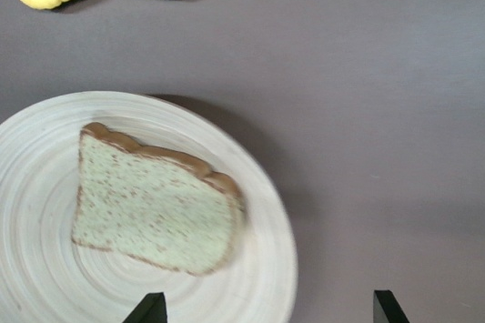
Would a 3 inches slot accommodate the bread near [155, 205] widthwise? Answer: nope
Camera-to-bread near [155, 205] range, in inches? Answer: approx. 12 inches
Find the depth of the plate near [67, 293]. Use inches. Answer: approx. 13 inches
